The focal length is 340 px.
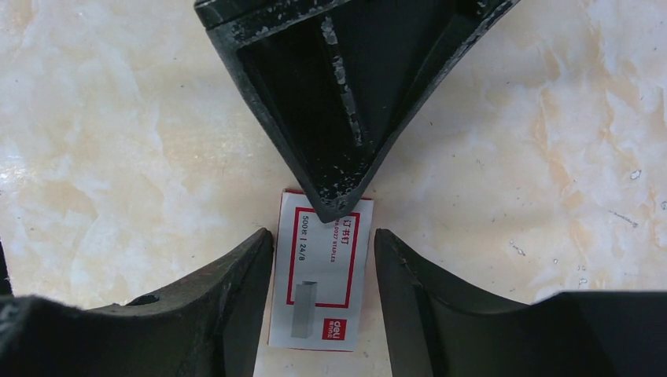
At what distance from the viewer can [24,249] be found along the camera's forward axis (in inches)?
5.68

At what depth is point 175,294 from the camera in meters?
0.078

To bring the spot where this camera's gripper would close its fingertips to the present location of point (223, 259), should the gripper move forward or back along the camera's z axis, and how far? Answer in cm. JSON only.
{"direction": "back", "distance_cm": 4.4}

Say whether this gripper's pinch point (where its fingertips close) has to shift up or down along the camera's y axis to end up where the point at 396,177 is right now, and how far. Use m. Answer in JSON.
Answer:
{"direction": "up", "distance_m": 0.026}

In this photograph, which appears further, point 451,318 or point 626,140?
point 626,140

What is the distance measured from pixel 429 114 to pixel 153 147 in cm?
12.1

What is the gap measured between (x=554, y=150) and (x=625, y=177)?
0.135 feet

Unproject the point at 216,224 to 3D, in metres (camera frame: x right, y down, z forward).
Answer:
(-0.052, 0.015, 0.150)

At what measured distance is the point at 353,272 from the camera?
0.152 metres

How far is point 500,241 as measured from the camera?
0.163m

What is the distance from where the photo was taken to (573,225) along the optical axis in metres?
0.165

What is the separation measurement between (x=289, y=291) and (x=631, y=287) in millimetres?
173

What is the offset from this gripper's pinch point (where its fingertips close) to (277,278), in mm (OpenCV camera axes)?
(-21, 18, 1)

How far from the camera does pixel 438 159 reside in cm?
15.5

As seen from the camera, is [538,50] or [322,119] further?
[538,50]

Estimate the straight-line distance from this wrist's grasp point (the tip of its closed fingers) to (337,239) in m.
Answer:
0.005

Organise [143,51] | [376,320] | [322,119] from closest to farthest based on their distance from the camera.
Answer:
1. [322,119]
2. [143,51]
3. [376,320]

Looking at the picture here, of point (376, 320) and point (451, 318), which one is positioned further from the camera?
point (376, 320)

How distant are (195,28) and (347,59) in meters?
0.089

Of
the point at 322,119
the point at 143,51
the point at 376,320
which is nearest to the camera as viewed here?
the point at 322,119

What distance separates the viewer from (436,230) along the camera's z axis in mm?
159

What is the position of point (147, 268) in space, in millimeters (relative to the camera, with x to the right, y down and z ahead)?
(-83, 34, 150)

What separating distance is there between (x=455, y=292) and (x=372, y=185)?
0.080 meters

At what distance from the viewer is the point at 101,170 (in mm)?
143

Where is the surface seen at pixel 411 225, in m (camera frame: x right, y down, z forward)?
(0.036, 0.016, 0.158)

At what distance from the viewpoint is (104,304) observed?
5.90 inches

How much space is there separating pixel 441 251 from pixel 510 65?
0.091 meters
